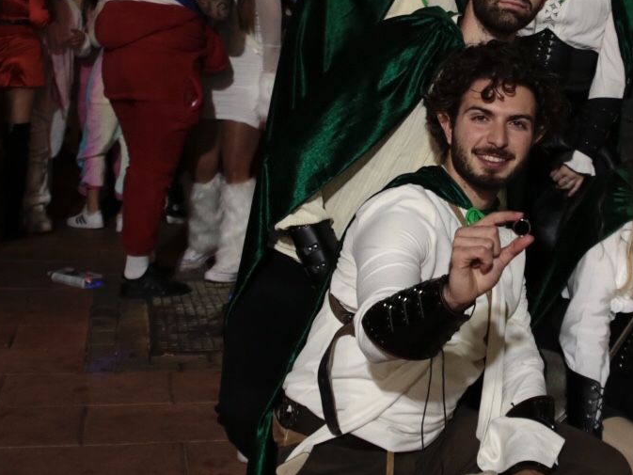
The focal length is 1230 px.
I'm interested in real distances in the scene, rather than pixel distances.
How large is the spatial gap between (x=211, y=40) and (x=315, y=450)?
135 inches

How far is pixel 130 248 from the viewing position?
19.8 ft

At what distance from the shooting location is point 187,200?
22.9ft

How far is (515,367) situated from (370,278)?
56cm

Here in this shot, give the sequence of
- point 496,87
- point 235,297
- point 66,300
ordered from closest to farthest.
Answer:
1. point 496,87
2. point 235,297
3. point 66,300

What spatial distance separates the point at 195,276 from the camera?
664 cm

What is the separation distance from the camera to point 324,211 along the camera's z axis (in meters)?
3.45

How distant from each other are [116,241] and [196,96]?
1955mm

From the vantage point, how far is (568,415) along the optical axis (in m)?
3.56

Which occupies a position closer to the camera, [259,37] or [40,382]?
[40,382]

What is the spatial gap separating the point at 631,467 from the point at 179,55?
10.5 ft

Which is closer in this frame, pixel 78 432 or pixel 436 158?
pixel 436 158

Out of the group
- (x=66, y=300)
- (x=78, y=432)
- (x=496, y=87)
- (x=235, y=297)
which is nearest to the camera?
(x=496, y=87)

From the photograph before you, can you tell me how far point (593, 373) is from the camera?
3.50 meters

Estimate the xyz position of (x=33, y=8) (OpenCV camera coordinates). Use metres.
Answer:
(-1.57, -1.28, 6.98)

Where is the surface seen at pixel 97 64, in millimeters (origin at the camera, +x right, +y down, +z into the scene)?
(-1392, -1113, 7990)

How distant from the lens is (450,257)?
2.70m

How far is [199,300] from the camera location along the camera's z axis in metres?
6.11

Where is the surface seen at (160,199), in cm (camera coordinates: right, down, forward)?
(-73, -18, 591)

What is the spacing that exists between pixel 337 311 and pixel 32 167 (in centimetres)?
513

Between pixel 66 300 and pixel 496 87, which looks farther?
pixel 66 300

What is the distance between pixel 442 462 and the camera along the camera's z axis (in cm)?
300

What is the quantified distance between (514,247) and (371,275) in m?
0.37
